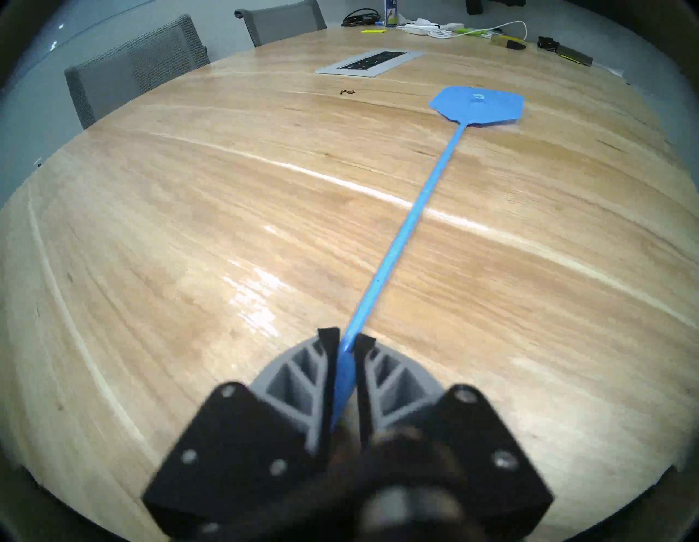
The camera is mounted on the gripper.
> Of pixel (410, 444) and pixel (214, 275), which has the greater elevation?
Pixel (410, 444).
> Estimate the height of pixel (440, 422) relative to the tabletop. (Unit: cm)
4 cm.
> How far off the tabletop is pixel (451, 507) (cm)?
5 cm.
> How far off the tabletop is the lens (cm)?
12 cm.
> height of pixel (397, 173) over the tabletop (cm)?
0 cm.
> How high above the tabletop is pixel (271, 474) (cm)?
5 cm.
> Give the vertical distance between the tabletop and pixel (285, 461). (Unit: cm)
5 cm.
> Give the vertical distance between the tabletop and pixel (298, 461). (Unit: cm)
5 cm.
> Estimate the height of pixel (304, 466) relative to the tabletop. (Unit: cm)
5 cm.
